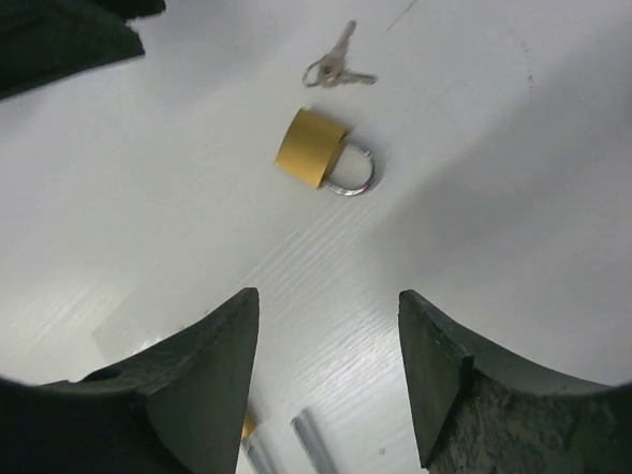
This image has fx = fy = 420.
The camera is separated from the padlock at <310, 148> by 9.2in.
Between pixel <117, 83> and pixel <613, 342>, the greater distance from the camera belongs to pixel <117, 83>.
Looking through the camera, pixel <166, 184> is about 11.3in away.
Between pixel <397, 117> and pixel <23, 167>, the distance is 11.9in.
